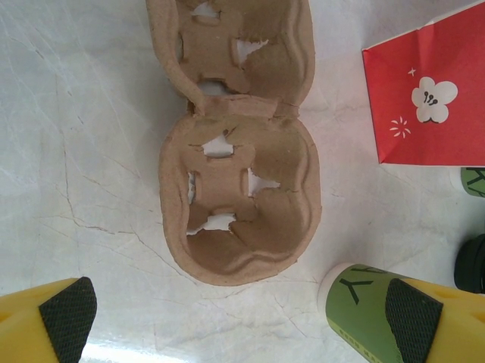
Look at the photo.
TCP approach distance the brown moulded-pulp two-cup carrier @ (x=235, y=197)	12.6 cm
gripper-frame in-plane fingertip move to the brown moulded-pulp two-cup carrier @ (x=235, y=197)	Left: 0.3 cm, down: 3.4 cm
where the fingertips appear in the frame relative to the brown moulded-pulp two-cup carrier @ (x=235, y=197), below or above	Below
